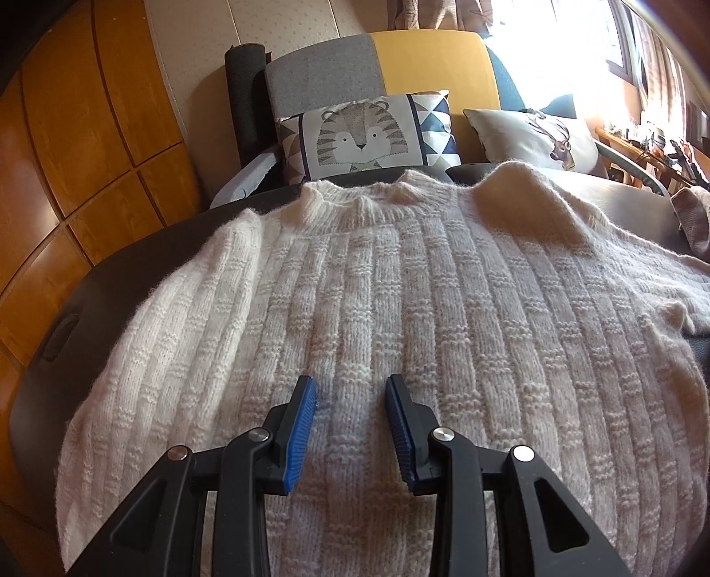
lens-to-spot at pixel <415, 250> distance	6.9 in
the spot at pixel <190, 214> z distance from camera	40.1 in
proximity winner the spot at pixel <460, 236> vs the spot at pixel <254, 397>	the spot at pixel <254, 397>
